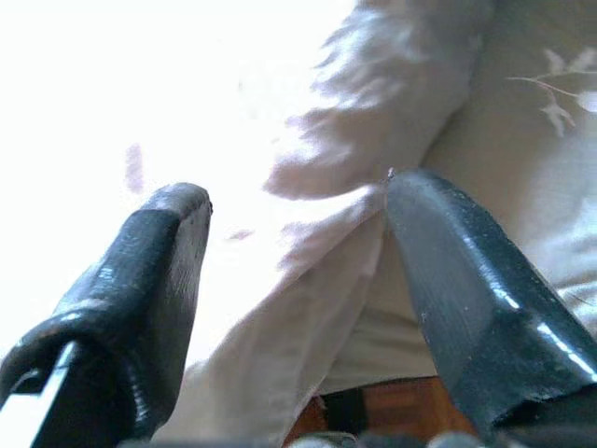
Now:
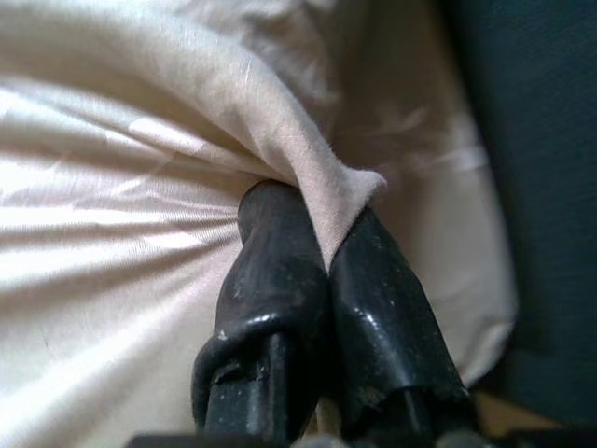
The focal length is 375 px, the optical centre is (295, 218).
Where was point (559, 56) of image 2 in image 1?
out of view
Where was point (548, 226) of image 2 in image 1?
out of view
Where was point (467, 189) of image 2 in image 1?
out of view
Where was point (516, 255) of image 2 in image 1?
out of view
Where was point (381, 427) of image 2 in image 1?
on the gripper
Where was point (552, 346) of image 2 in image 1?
out of view
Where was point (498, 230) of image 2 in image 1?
out of view
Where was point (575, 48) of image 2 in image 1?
out of view
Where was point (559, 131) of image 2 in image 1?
out of view
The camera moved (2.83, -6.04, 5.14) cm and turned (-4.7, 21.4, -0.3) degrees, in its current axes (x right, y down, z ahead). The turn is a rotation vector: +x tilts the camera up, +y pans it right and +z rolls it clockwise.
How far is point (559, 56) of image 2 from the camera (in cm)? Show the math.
Match in image 1: out of view, so can't triangulate
Depth by eye ~ 19.6 cm
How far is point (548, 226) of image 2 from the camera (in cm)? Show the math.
Match in image 1: out of view, so can't triangulate
Depth by eye ~ 22.5 cm
